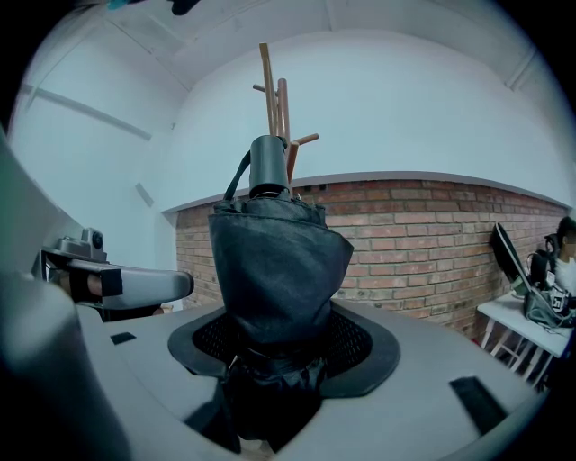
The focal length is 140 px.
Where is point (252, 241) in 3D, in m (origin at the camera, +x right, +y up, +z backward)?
(-0.017, -0.006, -0.064)

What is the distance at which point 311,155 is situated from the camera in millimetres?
515

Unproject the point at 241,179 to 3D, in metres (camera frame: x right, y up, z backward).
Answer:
(-0.229, 0.248, -0.624)

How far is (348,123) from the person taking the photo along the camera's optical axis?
0.471m

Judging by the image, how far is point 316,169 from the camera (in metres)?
0.510

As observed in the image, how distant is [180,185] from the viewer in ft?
2.567

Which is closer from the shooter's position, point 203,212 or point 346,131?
point 346,131

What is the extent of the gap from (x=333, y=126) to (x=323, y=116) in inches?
3.09

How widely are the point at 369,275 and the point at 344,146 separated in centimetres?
57.1

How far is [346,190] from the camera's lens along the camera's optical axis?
1.993 feet

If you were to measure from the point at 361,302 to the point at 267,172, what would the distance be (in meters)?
0.693

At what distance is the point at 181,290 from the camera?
88 millimetres

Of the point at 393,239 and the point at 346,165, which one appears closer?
the point at 346,165

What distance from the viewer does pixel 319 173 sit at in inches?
19.95

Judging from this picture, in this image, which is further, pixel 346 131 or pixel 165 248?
pixel 165 248

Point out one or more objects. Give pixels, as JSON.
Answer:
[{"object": "folded black umbrella", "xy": [274, 260]}]

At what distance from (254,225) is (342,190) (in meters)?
0.643

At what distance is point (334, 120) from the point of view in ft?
1.607
